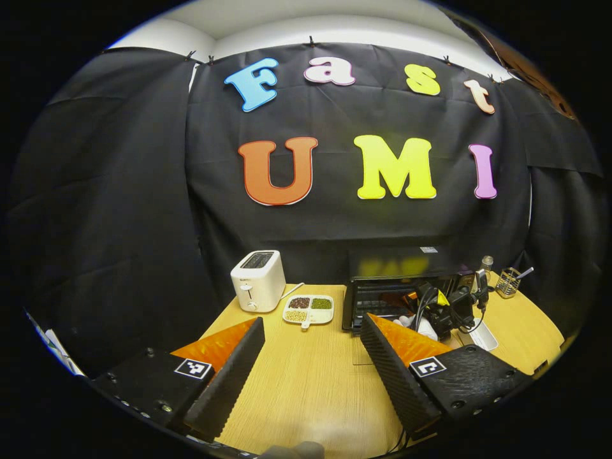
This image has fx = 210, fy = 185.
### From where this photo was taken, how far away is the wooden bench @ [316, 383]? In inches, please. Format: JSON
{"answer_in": 11.6}

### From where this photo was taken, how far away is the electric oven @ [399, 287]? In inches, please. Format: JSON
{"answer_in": 16.1}

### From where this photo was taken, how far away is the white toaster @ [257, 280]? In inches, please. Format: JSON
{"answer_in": 20.7}

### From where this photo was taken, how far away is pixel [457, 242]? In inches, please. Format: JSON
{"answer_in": 27.4}

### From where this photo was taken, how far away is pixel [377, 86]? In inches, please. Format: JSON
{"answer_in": 24.1}

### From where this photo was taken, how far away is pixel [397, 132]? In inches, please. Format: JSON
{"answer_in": 25.9}

